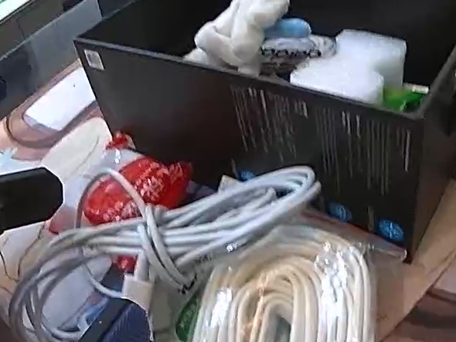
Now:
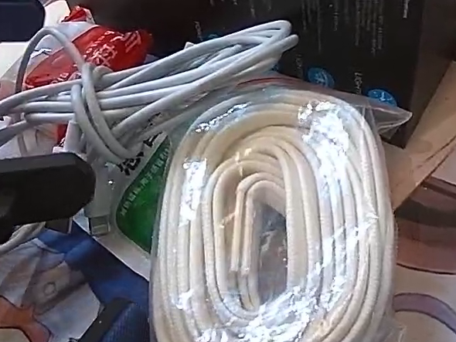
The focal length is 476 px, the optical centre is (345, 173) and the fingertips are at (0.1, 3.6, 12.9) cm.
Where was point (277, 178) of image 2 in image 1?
[288, 298]
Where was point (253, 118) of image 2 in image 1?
[276, 250]
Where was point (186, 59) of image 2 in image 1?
[230, 203]
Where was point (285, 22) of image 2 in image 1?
[309, 169]
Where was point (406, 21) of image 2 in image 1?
[407, 174]
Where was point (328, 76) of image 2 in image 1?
[345, 209]
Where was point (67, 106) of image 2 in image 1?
[134, 242]
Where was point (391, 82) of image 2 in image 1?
[397, 215]
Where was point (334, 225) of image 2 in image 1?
[327, 340]
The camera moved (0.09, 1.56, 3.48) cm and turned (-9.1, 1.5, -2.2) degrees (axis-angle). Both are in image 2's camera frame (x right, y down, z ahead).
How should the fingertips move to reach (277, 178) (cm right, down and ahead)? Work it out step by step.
In image 1: (288, 298)
Lens distortion: too large to triangulate
Depth by eye ~ 11.5 cm
Right of the camera = (x - centre x) * depth / focal length = (277 - 345) * 11.5 / 476 = -1.6 cm
Down from the camera = (y - centre y) * depth / focal length = (178 - 173) * 11.5 / 476 = 0.1 cm
From the fingertips = (right, down, depth) - fingertips = (-1.6, 0.1, 11.5) - (0.1, 3.6, 12.9) = (-1.7, -3.5, -1.4) cm
Between the fingers? no
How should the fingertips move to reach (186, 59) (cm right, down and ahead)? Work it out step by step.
In image 1: (230, 203)
Lens distortion: too large to triangulate
Depth by eye ~ 13.0 cm
Right of the camera ~ -4.6 cm
Down from the camera ~ -3.3 cm
From the fingertips = (right, down, depth) - fingertips = (-4.6, -3.3, 13.0) - (0.1, 3.6, 12.9) = (-4.7, -6.9, 0.1) cm
Between the fingers? no
